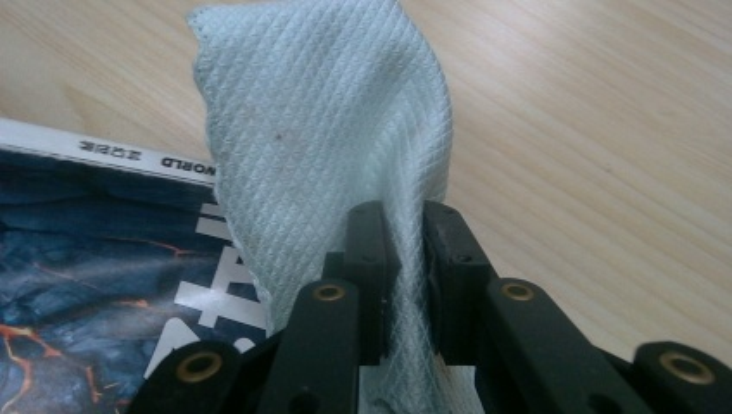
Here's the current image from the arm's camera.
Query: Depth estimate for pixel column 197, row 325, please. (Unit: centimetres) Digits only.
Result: 12.2
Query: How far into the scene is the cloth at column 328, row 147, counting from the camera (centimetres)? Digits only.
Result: 9.7
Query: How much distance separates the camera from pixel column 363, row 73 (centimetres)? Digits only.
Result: 9.8
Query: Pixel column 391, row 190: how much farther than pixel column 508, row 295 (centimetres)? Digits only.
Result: 2.8
